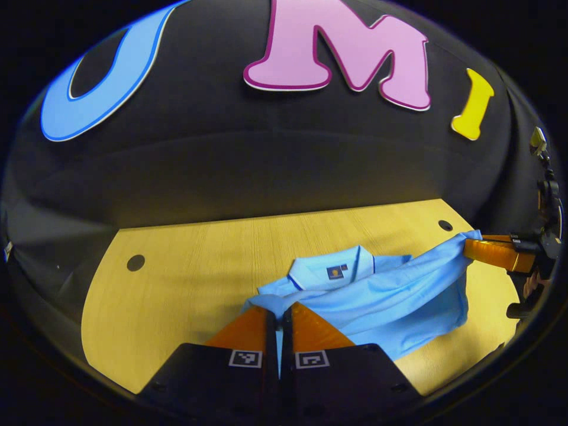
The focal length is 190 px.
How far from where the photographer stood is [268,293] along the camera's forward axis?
0.300 m

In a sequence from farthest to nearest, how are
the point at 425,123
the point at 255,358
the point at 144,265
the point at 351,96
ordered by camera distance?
the point at 144,265 > the point at 425,123 > the point at 351,96 > the point at 255,358

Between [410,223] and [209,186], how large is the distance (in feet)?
1.676

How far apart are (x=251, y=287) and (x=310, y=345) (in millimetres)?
262

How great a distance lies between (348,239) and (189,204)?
35.9 centimetres

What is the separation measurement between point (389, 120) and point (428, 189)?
0.347 meters

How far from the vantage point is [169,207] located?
1.208 feet

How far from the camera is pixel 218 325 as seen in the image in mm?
246

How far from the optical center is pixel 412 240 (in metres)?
0.398

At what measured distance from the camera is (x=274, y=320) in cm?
10.5

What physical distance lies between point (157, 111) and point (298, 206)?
1.192ft

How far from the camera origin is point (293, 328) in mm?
95

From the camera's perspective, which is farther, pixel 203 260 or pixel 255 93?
pixel 203 260

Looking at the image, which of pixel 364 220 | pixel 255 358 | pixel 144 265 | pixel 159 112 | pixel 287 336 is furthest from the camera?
pixel 364 220

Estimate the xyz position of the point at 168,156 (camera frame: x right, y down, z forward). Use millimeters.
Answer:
(-183, -102, 251)

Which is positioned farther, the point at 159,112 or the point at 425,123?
the point at 425,123

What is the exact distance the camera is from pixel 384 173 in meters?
0.381

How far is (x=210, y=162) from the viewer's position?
28.6 cm

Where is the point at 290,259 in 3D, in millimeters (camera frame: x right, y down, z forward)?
(12, 105, 371)

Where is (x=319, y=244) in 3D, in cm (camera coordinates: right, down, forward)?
(7.7, 7.6, 40.5)

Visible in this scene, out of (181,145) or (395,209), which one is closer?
(181,145)

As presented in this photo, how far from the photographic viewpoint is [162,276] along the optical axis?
316 mm

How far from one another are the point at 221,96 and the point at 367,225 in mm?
439
